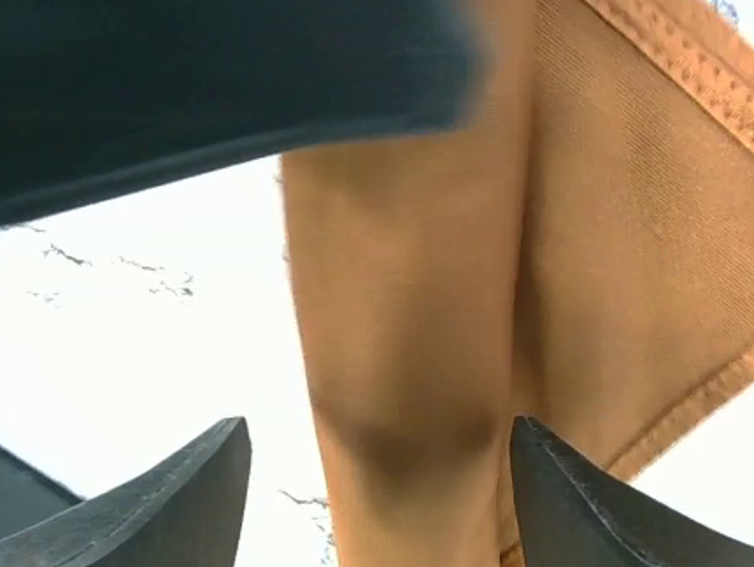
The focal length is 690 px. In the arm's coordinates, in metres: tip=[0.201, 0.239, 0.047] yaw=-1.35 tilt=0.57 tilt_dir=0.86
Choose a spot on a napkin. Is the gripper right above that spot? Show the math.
Napkin: pixel (402, 325)
Where the gripper would land: (390, 419)
Error right in the picture ≈ 0.003 m
Error up in the picture ≈ 0.023 m
Picture right, in the arm's axes = (cos(yaw), sin(yaw)) = (cos(-1.35), sin(-1.35)) = (0.219, -0.976)
Picture up, in the arm's axes = (-sin(yaw), cos(yaw)) = (0.976, 0.219)
Move = error right × picture right + error up × picture up = 0.003 × (0.219, -0.976) + 0.023 × (0.976, 0.219) = (0.023, 0.002) m
New position = tip + move = (0.201, 0.239) + (0.023, 0.002) = (0.224, 0.241) m
Distance to move = √(0.023² + 0.002²) = 0.023 m
Lined up (within 0.02 m)? 0.023 ≥ 0.02, so no
